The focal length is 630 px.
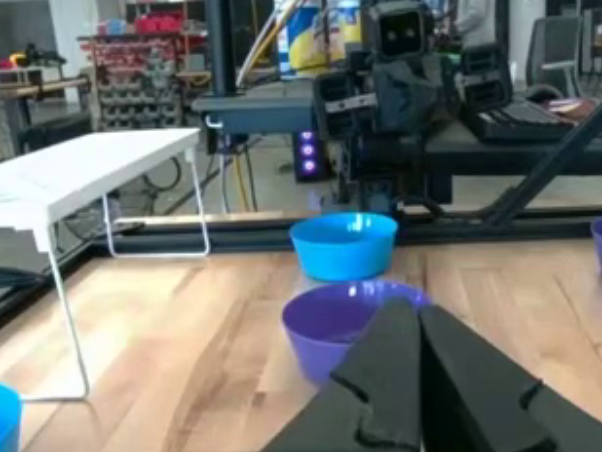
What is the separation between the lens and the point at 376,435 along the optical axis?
2.45 inches

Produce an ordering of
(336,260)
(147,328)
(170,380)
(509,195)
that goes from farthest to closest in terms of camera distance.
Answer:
1. (509,195)
2. (336,260)
3. (147,328)
4. (170,380)

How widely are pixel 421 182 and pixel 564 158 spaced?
16.6 centimetres

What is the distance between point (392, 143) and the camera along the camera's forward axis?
0.720m

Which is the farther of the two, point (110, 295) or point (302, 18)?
point (302, 18)

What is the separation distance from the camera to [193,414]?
1.419 feet

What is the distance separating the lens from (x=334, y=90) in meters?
0.686

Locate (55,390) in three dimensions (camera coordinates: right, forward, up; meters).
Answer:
(-0.179, 0.483, -0.121)

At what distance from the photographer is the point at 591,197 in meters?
0.750

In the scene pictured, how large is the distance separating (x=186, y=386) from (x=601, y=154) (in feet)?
1.947

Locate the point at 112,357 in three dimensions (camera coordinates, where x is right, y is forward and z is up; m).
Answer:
(-0.149, 0.523, -0.105)

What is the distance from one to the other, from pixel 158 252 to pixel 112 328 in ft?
0.587

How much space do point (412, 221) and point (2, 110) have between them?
3.841 metres

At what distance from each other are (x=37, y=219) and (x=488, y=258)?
17.17 inches

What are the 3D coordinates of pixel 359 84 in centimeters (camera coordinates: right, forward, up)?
(6.4, 66.9, 15.1)

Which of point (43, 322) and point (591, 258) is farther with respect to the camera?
point (591, 258)

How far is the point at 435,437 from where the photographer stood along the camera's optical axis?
85mm

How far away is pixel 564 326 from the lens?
0.515 m

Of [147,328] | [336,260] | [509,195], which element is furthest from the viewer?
[509,195]

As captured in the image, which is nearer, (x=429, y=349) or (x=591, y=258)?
(x=429, y=349)

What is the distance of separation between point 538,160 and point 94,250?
0.532 metres

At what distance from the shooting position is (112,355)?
52.7 cm

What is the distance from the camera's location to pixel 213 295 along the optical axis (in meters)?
0.613
